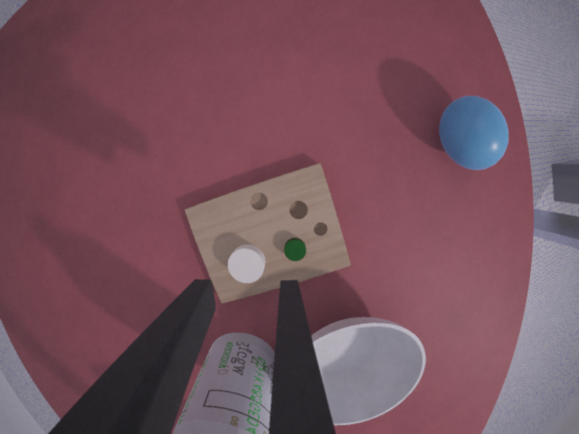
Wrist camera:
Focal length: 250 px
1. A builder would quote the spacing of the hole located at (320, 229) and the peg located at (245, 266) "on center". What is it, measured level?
roughly 6.0 cm
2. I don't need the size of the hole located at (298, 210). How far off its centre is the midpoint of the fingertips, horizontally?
roughly 3.6 cm
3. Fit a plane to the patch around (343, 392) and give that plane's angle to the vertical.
roughly 34 deg
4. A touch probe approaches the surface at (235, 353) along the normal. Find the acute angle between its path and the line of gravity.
roughly 90 deg
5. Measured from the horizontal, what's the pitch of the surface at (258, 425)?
roughly 90 deg
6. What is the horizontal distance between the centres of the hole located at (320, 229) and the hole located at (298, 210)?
roughly 2.2 cm
